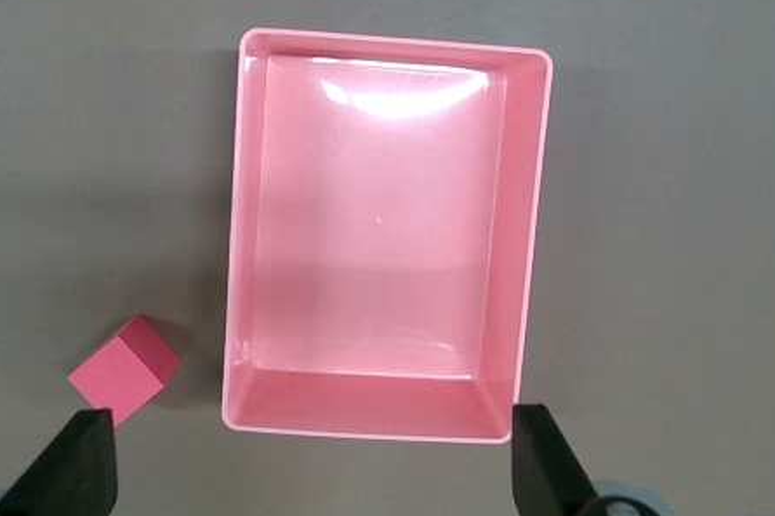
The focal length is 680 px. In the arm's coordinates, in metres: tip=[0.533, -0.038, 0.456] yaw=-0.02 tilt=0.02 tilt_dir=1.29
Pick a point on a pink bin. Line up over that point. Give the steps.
Pink bin: at (529, 242)
Where the gripper would land: (339, 190)
Gap right in the picture ≈ 0.153 m
Gap up in the picture ≈ -0.033 m
Picture right, in the arm's axes = (cos(yaw), sin(yaw)) = (cos(-0.02), sin(-0.02)) = (1.000, -0.020)
Picture up, in the arm's axes = (-sin(yaw), cos(yaw)) = (0.020, 1.000)
Move = gap right × picture right + gap up × picture up = 0.153 × (1.000, -0.020) + (-0.033) × (0.020, 1.000) = (0.152, -0.036) m
Goal = tip + move = (0.533, -0.038) + (0.152, -0.036) = (0.685, -0.074) m
Length of the move = √(0.152² + (-0.036)²) = 0.156 m
Lined up already (within 0.02 m)? 0.156 ≥ 0.02, so no
